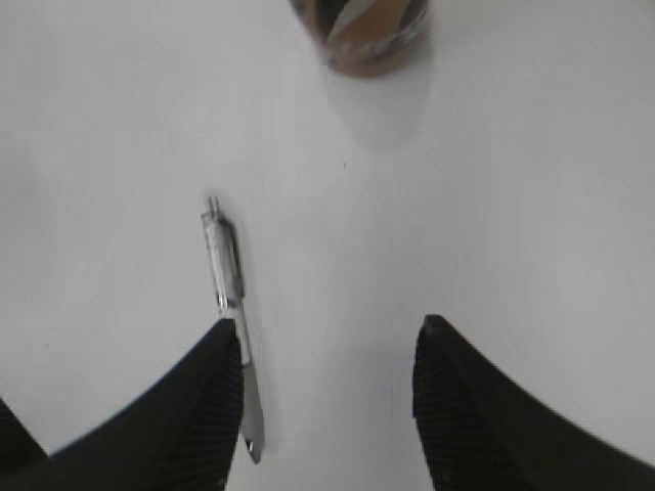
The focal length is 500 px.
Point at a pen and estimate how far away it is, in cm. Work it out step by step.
Pixel: (230, 308)
Edges: (214, 198), (258, 462)
Size in pixels = √((258 - 214)² + (462 - 198)²) = 268 px
True size ≈ 14.7 cm
Depth = focal length · true size / size in pixels = 500 · 14.7 / 268 = 27.4 cm
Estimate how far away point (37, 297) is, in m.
0.294
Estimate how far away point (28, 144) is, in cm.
29.0
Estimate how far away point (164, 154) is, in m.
0.278
